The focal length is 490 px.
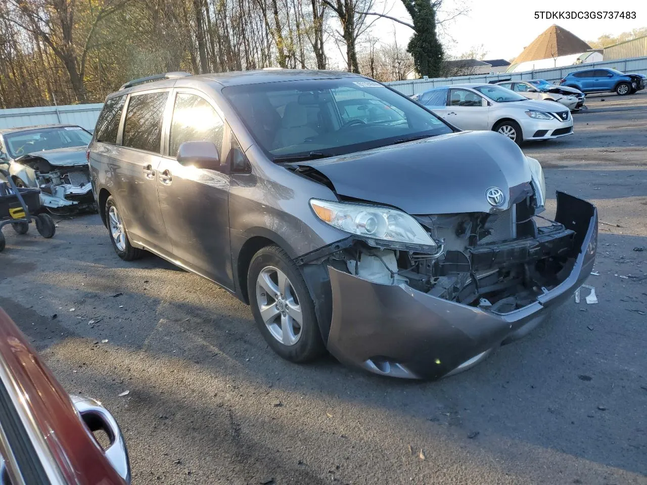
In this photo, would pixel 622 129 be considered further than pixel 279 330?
Yes

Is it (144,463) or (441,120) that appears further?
(441,120)

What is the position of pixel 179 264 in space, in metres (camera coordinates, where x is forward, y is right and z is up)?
(4.50, -1.31, -0.20)

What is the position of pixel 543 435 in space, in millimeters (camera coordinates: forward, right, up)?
(2527, 1128, -990)

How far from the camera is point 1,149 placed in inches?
388

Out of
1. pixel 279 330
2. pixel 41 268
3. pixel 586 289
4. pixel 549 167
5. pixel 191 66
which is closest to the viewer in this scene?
pixel 279 330

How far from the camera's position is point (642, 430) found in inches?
98.1

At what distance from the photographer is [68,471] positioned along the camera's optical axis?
114 cm

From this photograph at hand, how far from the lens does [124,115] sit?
5.32 meters

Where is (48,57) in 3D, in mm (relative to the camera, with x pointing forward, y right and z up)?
(27688, -15416, 10367)

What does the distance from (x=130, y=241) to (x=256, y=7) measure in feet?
92.4

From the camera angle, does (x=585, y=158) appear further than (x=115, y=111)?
Yes

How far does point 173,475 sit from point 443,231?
196 cm

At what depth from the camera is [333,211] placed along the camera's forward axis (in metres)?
2.80

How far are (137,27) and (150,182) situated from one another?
2562cm

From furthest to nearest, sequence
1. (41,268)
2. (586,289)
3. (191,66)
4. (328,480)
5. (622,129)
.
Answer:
(191,66), (622,129), (41,268), (586,289), (328,480)

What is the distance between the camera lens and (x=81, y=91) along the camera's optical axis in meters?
25.6

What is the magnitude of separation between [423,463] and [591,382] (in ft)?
4.02

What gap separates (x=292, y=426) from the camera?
2785mm

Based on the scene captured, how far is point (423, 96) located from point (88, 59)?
71.7ft

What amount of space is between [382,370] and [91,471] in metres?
1.80

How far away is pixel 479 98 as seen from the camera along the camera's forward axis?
12.6 meters

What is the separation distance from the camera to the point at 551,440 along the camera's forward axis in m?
2.49
